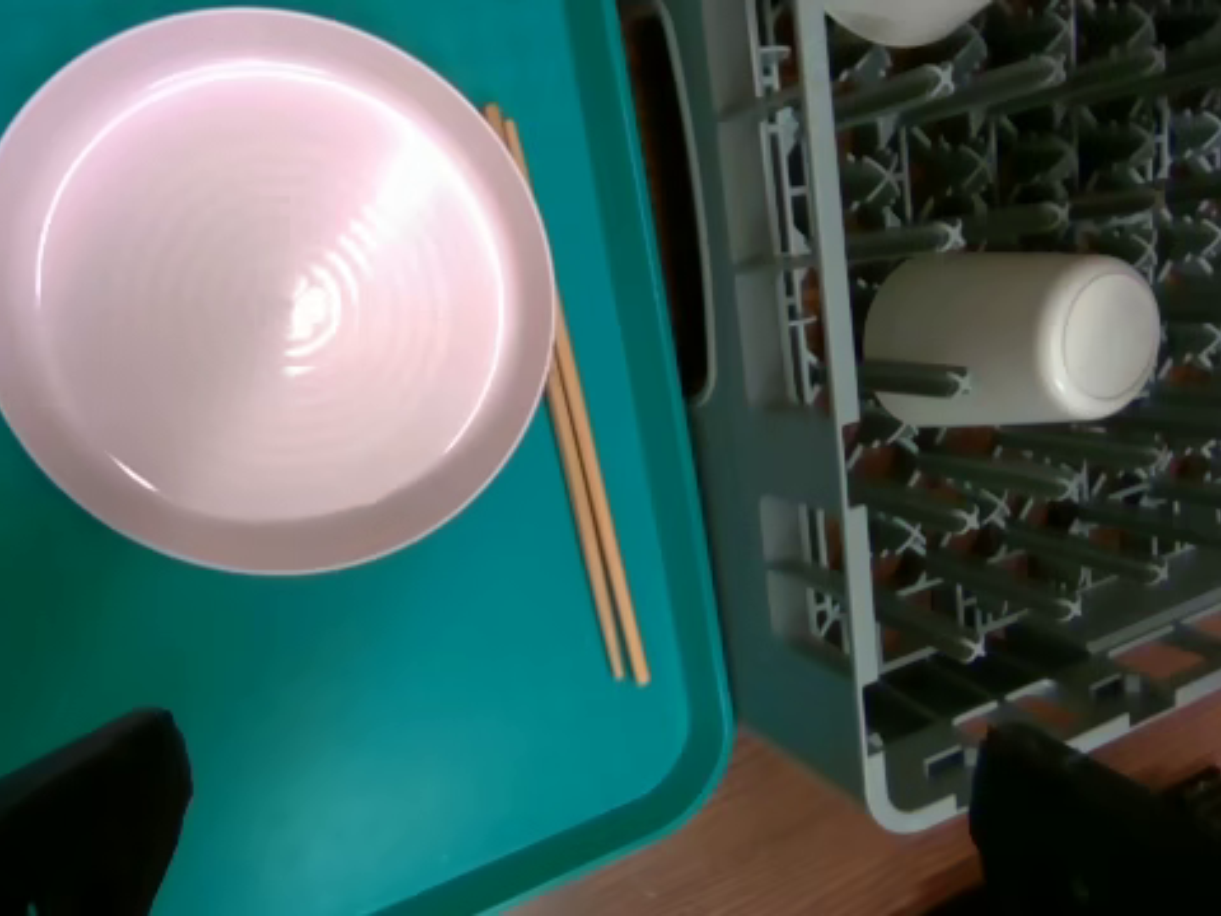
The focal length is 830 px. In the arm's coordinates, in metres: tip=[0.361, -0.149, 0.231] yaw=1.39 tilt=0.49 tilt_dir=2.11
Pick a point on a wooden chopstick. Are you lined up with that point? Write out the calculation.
Wooden chopstick: pixel (571, 418)
Going straight down, the gripper lands at: (351, 468)
Gap right in the image: about 0.087 m
Gap up in the image: about 0.017 m
Image right, in the arm's axes = (cos(yaw), sin(yaw)) = (cos(1.39), sin(1.39)) = (0.180, 0.984)
Image up, in the arm's axes = (-sin(yaw), cos(yaw)) = (-0.984, 0.180)
Move = gap right * image right + gap up * image up = 0.087 * (0.180, 0.984) + 0.017 * (-0.984, 0.180) = (-0.001, 0.089) m
Target = tip + move = (0.361, -0.149) + (-0.001, 0.089) = (0.360, -0.060) m
Length of the move = sqrt((-0.001)^2 + 0.089^2) = 0.089 m
Lined up (within 0.02 m)? 0.089 >= 0.02, so no
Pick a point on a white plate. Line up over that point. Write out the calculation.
White plate: pixel (260, 291)
Going straight down, the gripper lands at: (351, 468)
Gap right in the image: about -0.029 m
Gap up in the image: about 0.064 m
Image right, in the arm's axes = (cos(yaw), sin(yaw)) = (cos(1.39), sin(1.39)) = (0.180, 0.984)
Image up, in the arm's axes = (-sin(yaw), cos(yaw)) = (-0.984, 0.180)
Move = gap right * image right + gap up * image up = -0.029 * (0.180, 0.984) + 0.064 * (-0.984, 0.180) = (-0.068, -0.017) m
Target = tip + move = (0.361, -0.149) + (-0.068, -0.017) = (0.293, -0.166) m
Length of the move = sqrt((-0.068)^2 + (-0.017)^2) = 0.070 m
Lined up to begin with (within 0.02 m)? 0.070 >= 0.02, so no
